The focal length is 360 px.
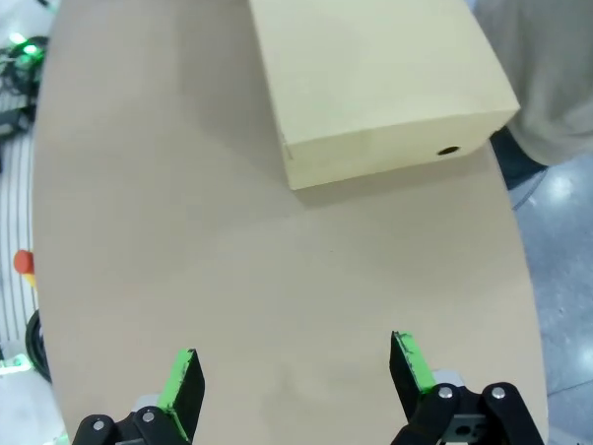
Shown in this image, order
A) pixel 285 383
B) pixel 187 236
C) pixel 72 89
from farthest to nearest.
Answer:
1. pixel 72 89
2. pixel 187 236
3. pixel 285 383

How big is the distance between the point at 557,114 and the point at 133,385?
657 millimetres

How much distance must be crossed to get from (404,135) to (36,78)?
0.760 meters

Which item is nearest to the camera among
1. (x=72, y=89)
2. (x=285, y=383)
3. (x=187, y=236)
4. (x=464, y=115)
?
(x=464, y=115)

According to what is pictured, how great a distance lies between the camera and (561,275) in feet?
3.903

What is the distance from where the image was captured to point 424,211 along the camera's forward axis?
372mm

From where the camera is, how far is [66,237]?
0.387 meters

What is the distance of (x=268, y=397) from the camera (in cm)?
34.1

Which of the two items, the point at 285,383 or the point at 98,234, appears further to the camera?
the point at 98,234

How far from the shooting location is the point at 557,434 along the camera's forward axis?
19.48 inches

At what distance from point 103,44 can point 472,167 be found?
549 millimetres

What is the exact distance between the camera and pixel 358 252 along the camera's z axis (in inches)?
14.44

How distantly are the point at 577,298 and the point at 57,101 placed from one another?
1800 millimetres

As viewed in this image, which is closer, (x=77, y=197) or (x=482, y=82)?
(x=482, y=82)

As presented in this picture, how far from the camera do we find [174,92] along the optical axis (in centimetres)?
41.8

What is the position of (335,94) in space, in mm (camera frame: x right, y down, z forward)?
(31, -103, 272)

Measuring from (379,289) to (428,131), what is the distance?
167 millimetres

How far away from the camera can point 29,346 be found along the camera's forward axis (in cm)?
45.1

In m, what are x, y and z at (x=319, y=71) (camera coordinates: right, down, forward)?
(0.019, -0.125, 0.278)

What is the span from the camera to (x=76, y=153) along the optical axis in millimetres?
410

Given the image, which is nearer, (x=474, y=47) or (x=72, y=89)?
(x=474, y=47)

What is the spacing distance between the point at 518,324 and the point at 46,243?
590mm

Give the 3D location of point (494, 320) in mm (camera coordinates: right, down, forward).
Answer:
(221, 108, 345)
